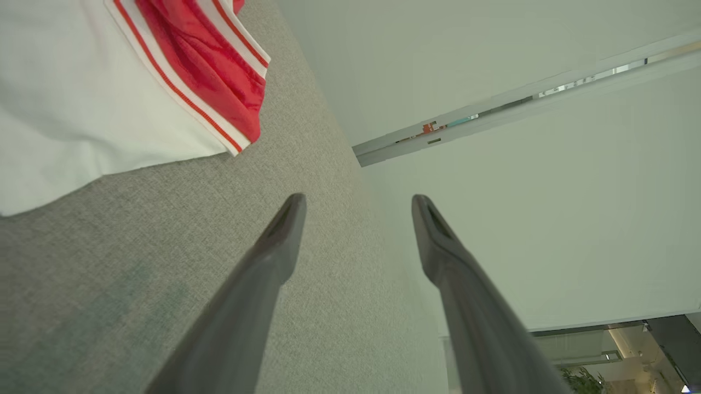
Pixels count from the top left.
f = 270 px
Question: Which is closer to where the photo was taken from, the spot at pixel 113,348 or the spot at pixel 331,319?
Answer: the spot at pixel 113,348

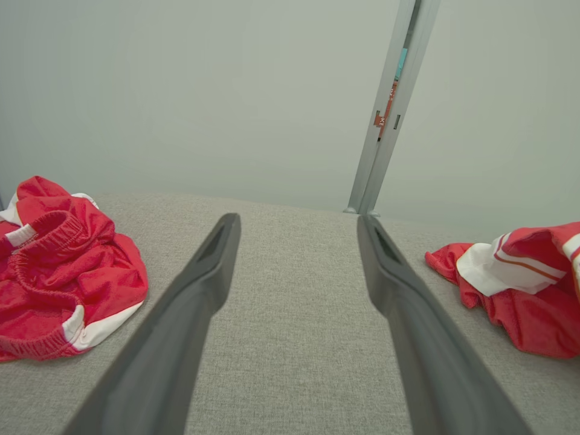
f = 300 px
Question: Which is closer to where the photo was taken from, the spot at pixel 318,250 or the spot at pixel 544,333?
Answer: the spot at pixel 544,333

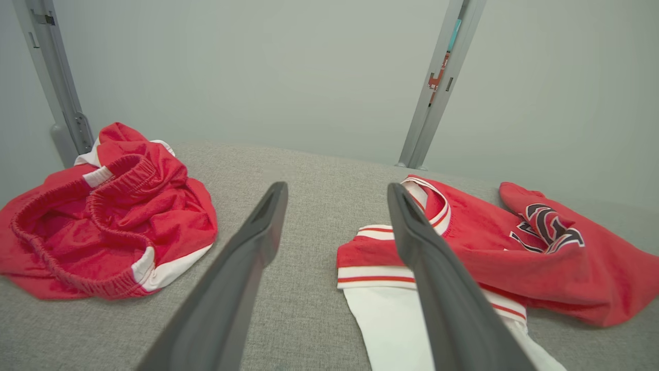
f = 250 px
Question: Which is closer to where the photo was taken from, the spot at pixel 294,214 or the spot at pixel 462,174?
Answer: the spot at pixel 294,214

